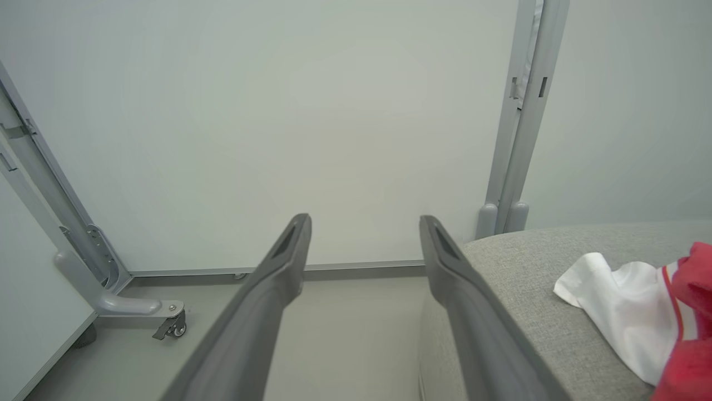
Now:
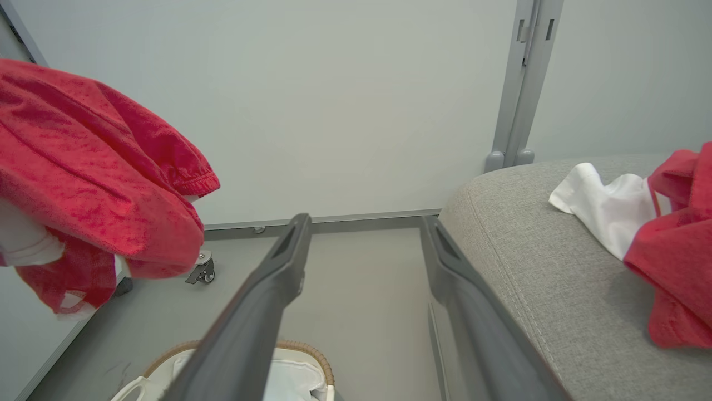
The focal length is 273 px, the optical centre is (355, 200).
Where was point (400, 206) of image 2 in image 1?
[390, 256]
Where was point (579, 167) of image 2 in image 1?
[588, 257]
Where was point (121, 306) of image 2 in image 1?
[81, 359]
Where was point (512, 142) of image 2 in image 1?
[505, 193]
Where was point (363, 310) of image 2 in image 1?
[347, 377]
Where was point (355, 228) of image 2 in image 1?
[342, 275]
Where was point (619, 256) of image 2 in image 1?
[640, 374]
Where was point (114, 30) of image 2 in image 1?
[94, 70]
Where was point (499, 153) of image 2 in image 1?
[493, 206]
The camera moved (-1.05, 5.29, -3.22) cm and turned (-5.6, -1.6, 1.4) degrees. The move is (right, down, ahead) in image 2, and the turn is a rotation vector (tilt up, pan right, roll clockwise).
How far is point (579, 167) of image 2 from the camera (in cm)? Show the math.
Match in image 1: (588, 257)
Lens distortion: small
Without the rotation = (588, 257) rotated by (5.6, 1.6, -1.4) degrees = (599, 225)
Shift in y = 225 - 167 = 58 px
Pixels from centre = 225 - 200 = 25 px
Depth = (focal length × move down - pixels from centre × move ahead) / shift = (273 × 5.29 - 25 × (-3.22)) / 58 = (1444.17 - (-80.5)) / 58 = 1524.67 / 58 = 26.3 cm
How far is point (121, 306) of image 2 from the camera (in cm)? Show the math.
Match in image 1: (81, 359)
Lens distortion: too large to triangulate
Depth by eye ≈ 67.6 cm
